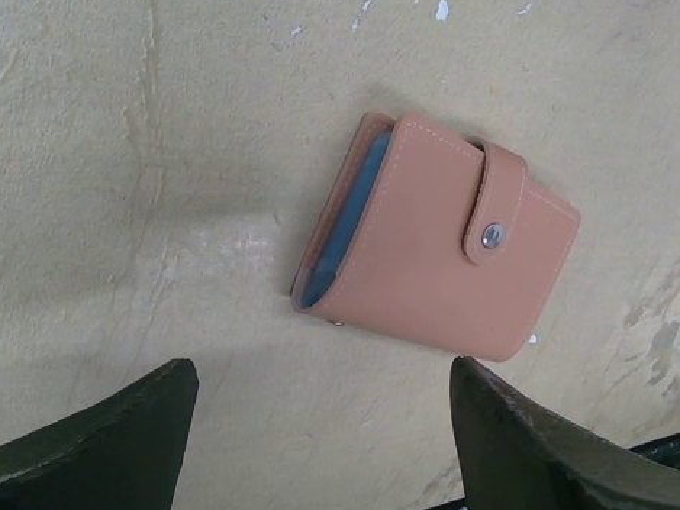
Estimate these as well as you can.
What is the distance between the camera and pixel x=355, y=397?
0.236 metres
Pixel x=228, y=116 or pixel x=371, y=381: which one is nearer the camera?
pixel x=228, y=116
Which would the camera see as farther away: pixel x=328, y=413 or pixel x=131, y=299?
pixel x=328, y=413
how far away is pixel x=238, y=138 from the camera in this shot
0.173 metres
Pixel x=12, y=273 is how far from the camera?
0.156 metres
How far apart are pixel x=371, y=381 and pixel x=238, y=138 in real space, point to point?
0.118 metres
